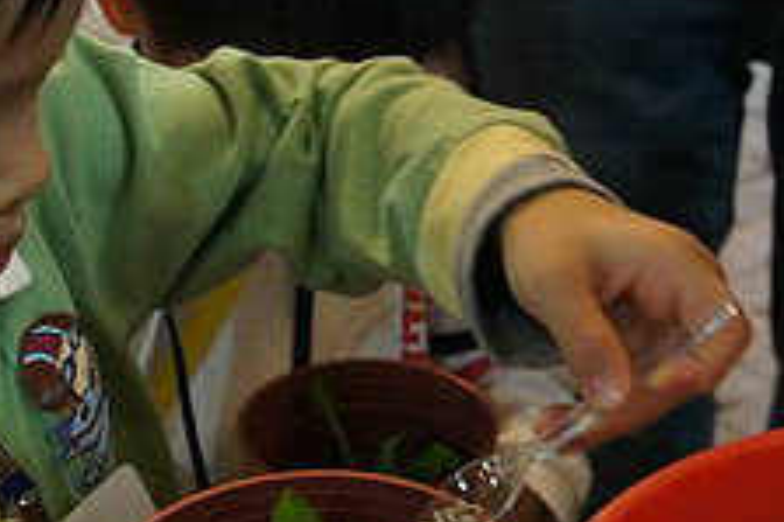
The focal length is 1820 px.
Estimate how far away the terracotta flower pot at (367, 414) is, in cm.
104.6
